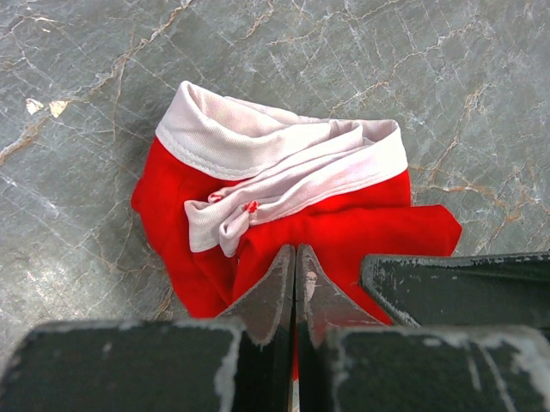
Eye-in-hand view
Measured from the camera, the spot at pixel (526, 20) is 23.5 cm away.
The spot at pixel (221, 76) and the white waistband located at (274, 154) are 4.8 cm apart.
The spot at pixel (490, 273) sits 11.4 cm from the camera.
